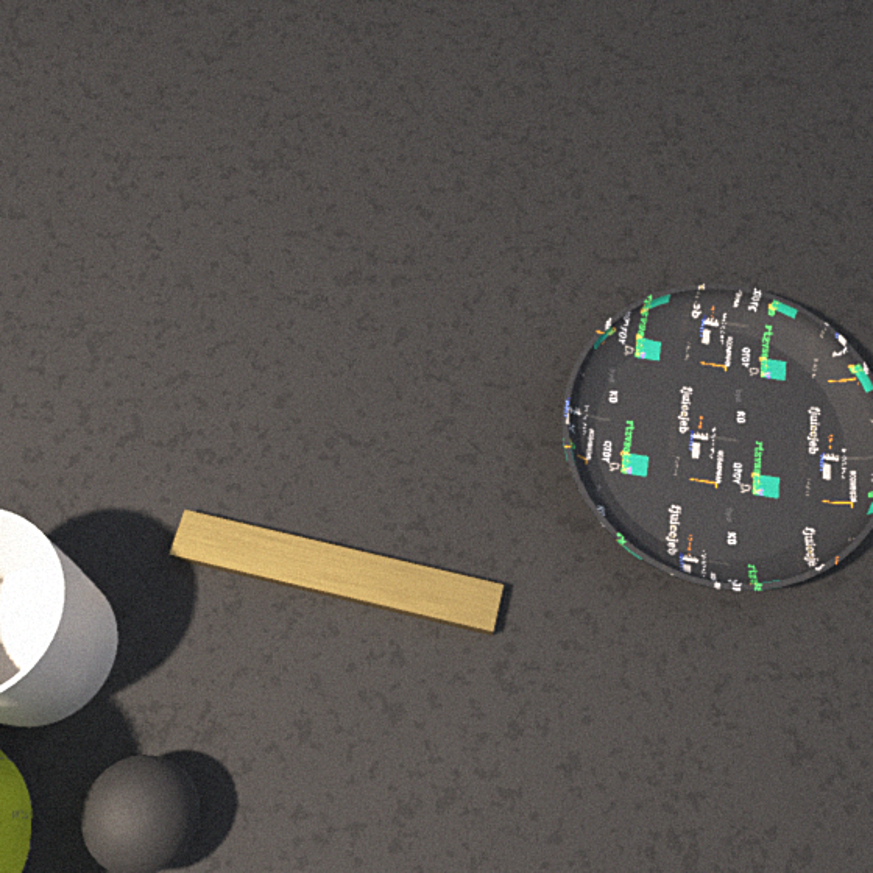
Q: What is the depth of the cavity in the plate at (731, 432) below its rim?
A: 13 mm
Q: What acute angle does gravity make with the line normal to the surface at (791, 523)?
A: 0 degrees
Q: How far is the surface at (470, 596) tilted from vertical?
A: 90 degrees
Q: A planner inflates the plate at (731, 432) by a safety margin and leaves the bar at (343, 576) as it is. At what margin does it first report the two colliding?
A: 45 mm
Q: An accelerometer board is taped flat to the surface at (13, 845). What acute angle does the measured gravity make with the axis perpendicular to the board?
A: 90 degrees
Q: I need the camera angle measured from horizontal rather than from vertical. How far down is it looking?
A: 68 degrees
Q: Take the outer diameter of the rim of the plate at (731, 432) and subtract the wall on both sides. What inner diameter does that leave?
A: 129 mm
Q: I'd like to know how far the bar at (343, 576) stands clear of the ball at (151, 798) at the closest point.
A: 75 mm
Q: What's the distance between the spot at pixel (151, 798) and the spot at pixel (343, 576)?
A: 107 mm
